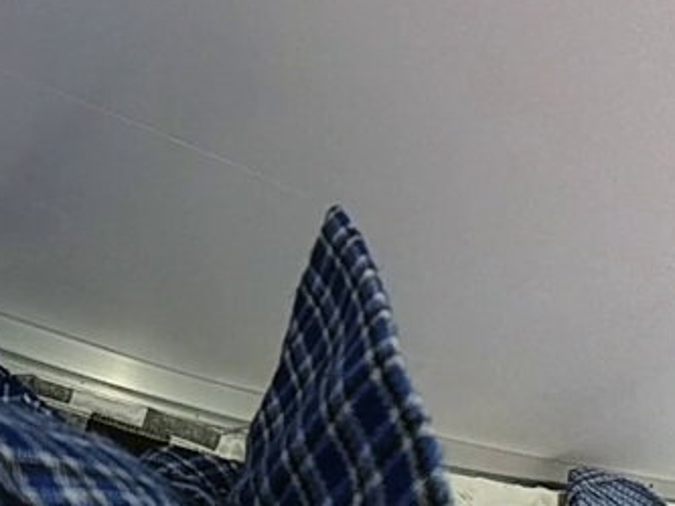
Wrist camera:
point [142, 324] depth (from camera) (centimeters) = 36.7
depth reading for point [159, 442] (centimeters) = 30.0
point [550, 94] distance from point [307, 142] (centimeters) = 9.9
direct distance point [159, 442]–point [325, 468] (centimeters) = 24.1
measured depth of point [236, 225] (centimeters) = 30.6
